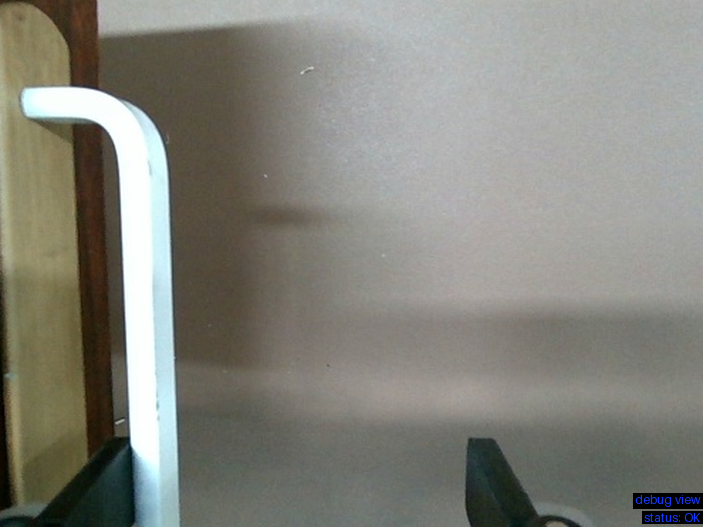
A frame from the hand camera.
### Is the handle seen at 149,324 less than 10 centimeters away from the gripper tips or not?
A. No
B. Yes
B. Yes

